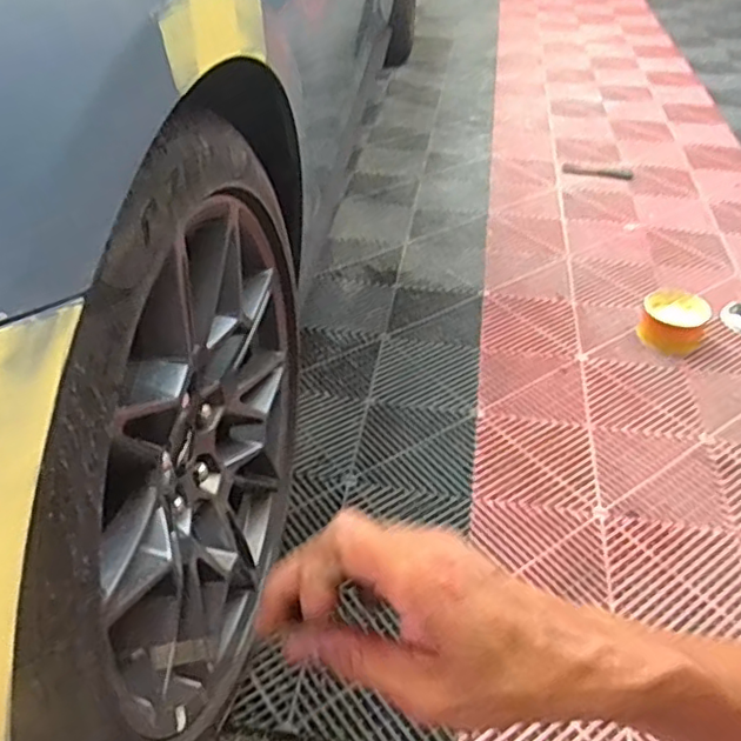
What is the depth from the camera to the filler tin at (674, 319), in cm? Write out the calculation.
Edges: (638, 323), (708, 323)
Actual size across the view ≈ 14.2 cm
Size in the image = 708 − 638 = 70 px
Focal length ≈ 690 px
Depth = focal length × actual size ÷ size in the image = 690 × 14.2 ÷ 70 = 140.0 cm
